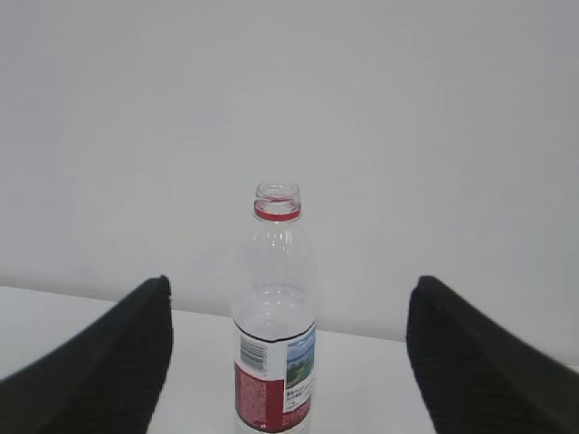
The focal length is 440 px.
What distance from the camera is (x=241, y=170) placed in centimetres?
45.5

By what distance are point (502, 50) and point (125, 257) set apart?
445 millimetres

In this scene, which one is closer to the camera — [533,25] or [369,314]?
[533,25]

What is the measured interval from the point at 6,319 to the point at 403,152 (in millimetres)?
462

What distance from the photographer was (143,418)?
9.8 cm

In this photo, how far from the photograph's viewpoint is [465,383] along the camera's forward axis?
0.089 meters

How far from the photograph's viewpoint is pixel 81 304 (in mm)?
521

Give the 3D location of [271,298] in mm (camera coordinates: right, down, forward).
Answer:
(-14, 68, 307)

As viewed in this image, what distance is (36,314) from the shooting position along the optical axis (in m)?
0.503

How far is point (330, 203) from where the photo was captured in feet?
1.483

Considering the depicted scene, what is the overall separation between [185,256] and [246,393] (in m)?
0.215

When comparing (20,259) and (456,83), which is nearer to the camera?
(456,83)

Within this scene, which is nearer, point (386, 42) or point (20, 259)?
point (386, 42)

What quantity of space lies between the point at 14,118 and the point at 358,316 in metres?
0.431

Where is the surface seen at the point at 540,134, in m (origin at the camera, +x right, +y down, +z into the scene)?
(0.219, -0.058, 0.394)

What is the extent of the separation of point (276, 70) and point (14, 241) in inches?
15.33

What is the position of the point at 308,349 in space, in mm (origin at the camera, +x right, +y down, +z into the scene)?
(12, 107, 320)

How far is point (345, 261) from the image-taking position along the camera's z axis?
1.560 ft

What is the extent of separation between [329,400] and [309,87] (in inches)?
11.25

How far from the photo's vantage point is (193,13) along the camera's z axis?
1.317 ft

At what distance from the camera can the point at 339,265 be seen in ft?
1.569
